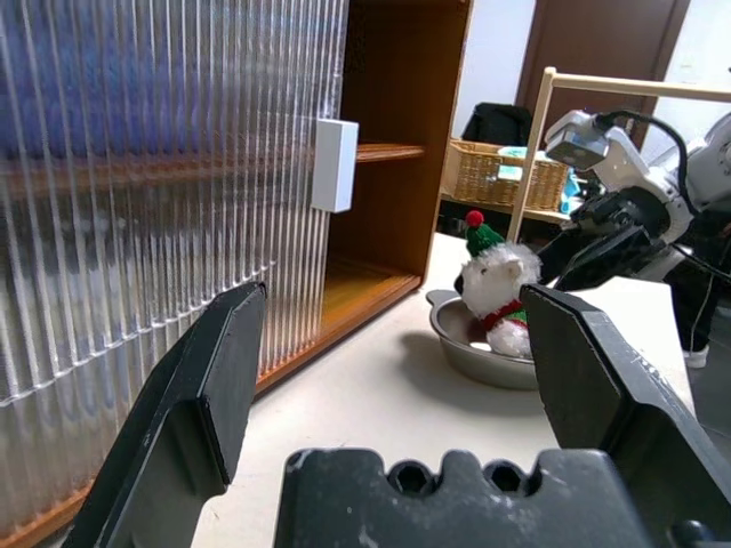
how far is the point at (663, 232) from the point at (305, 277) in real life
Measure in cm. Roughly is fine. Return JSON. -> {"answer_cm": 29}
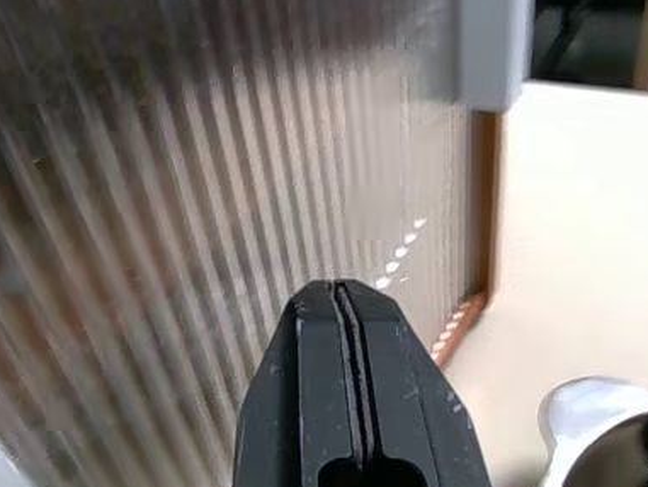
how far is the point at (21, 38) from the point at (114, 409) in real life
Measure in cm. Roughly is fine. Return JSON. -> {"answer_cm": 8}
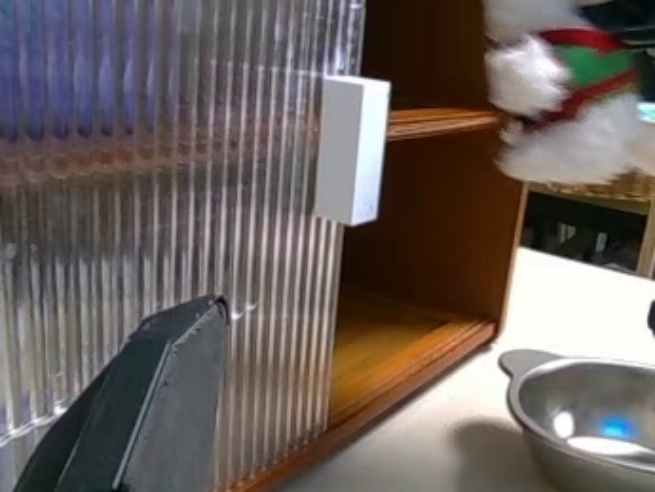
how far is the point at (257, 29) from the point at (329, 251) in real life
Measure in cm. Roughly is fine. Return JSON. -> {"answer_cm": 11}
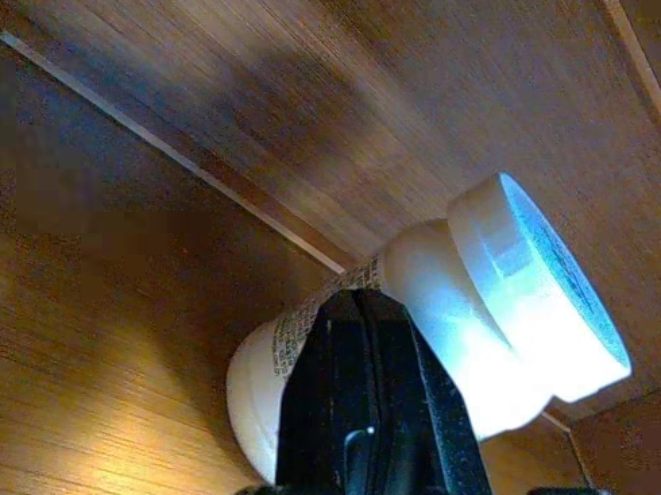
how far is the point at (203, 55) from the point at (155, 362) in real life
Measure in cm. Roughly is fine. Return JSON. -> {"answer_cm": 11}
